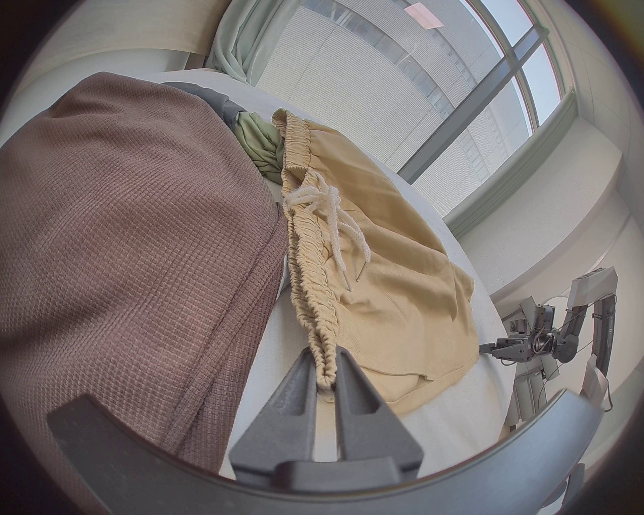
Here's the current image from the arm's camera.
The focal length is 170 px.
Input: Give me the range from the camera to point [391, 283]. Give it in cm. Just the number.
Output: 18.2
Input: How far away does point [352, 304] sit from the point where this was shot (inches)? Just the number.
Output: 5.2
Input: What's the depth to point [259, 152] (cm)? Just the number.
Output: 17.6
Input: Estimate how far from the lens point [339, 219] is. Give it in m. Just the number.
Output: 0.158
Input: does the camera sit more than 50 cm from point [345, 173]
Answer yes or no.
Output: no
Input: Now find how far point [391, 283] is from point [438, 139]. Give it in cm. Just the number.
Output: 154.1
